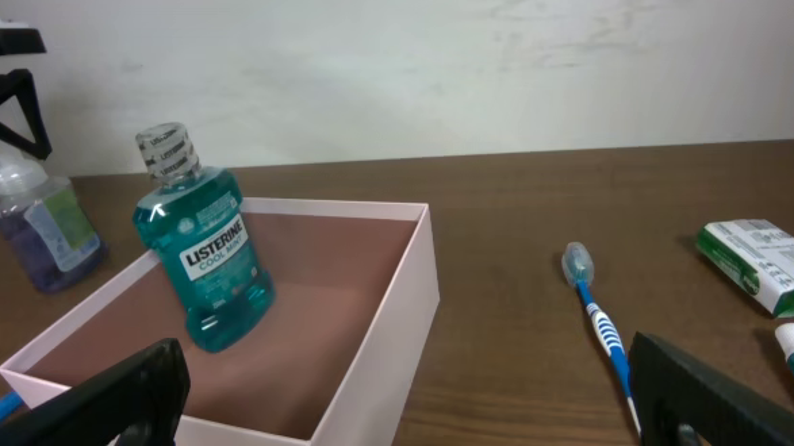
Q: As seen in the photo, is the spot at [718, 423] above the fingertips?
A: No.
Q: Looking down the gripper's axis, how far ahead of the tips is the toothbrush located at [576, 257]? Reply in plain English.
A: Close to 23.6 cm.
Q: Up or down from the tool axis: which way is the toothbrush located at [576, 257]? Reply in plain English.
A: In the gripper's own frame, pointing straight at the toothbrush located at [576, 257] requires the gripper to move down.
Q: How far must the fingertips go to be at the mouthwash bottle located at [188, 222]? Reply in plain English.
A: The mouthwash bottle located at [188, 222] is 24.8 cm away.
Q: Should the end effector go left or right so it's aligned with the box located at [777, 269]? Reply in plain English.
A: Right!
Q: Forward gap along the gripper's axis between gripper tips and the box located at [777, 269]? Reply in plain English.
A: 18.8 cm ahead.
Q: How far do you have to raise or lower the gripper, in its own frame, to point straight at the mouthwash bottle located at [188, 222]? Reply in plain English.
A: The TCP, moving up or down in the gripper's frame to center on the mouthwash bottle located at [188, 222], needs to go 6.6 cm down.
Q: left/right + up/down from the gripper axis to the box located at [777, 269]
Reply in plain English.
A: The sideways and vertical offset from the gripper's axis to the box located at [777, 269] is 26.6 cm right and 9.9 cm down.
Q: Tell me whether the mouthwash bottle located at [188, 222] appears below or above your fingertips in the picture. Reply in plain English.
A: The mouthwash bottle located at [188, 222] appears above the fingertips in the picture.
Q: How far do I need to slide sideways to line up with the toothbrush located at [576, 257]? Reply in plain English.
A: Estimate: 14.6 cm right.
